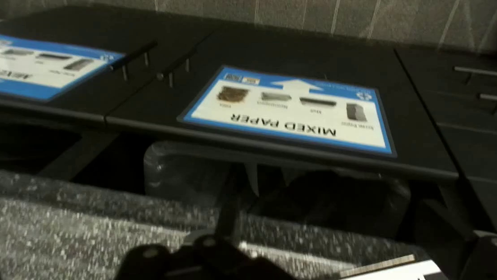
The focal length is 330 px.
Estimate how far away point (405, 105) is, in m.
0.56
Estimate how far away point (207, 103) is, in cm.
49.7
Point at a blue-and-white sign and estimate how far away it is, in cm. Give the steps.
Pixel: (326, 112)
Edges: (202, 92), (386, 122)
Span in the image = √((386 − 202)² + (122 − 92)²) = 186 px
Actual span ≈ 29.1 cm
Depth = focal length × actual span ÷ span in the image = 330 × 29.1 ÷ 186 = 51.6 cm
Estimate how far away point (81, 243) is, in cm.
28.5
